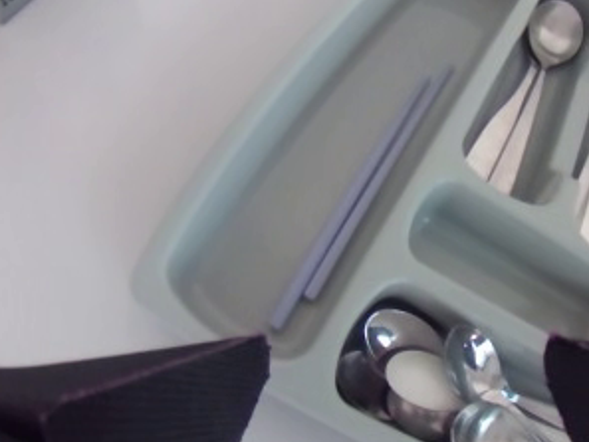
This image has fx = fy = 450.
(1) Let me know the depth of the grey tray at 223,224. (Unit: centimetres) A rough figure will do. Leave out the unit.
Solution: 22
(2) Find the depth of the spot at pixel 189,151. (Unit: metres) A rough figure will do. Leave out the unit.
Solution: 0.24
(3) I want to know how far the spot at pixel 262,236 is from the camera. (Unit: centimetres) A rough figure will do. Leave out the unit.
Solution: 22
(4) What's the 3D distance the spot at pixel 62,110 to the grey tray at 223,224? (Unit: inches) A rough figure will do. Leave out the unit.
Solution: 6
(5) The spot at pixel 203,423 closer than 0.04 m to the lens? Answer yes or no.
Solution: No.
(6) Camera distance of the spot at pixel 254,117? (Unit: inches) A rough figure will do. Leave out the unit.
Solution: 8
